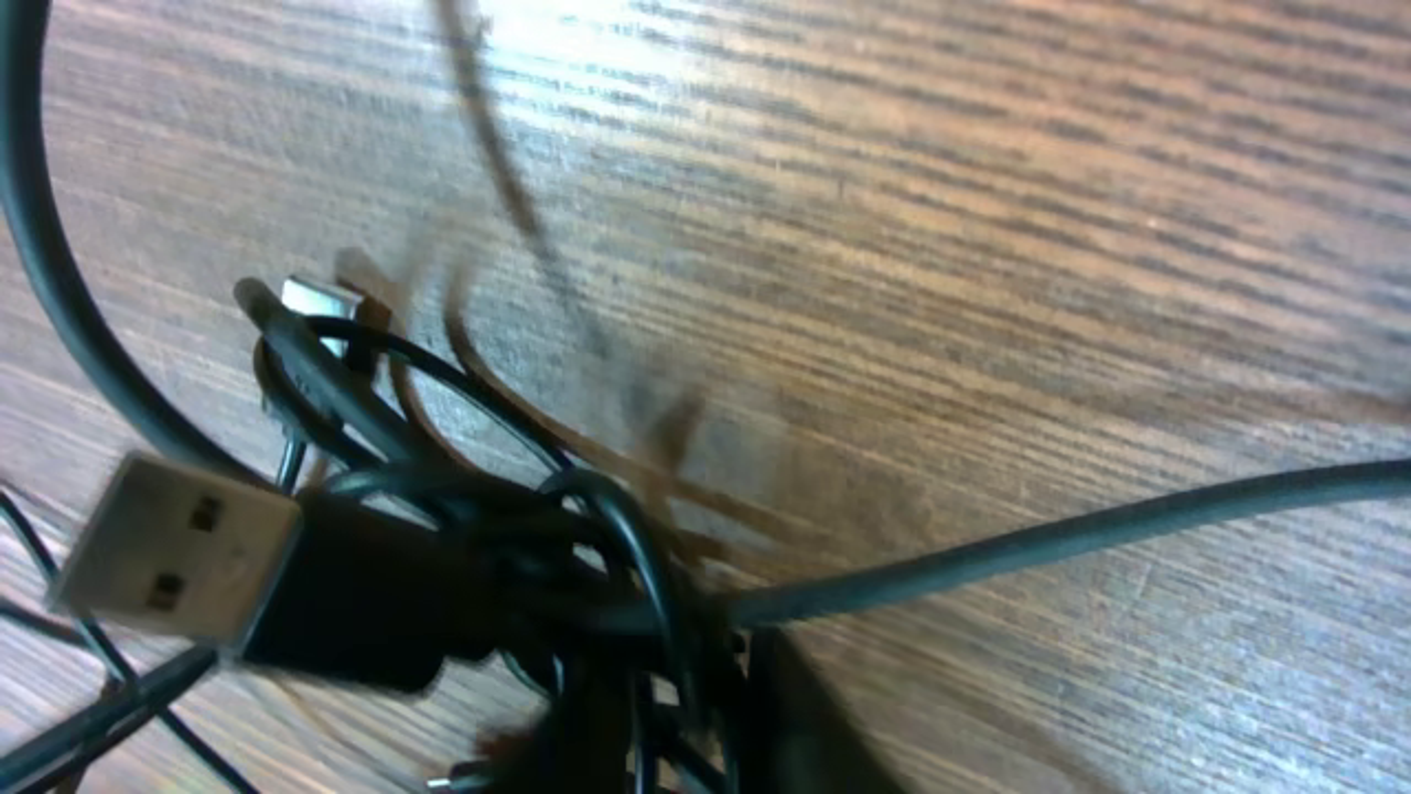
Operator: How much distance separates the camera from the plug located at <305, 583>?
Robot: 8.1 cm, roughly.
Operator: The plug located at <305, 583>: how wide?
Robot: Just about 1.9 cm.
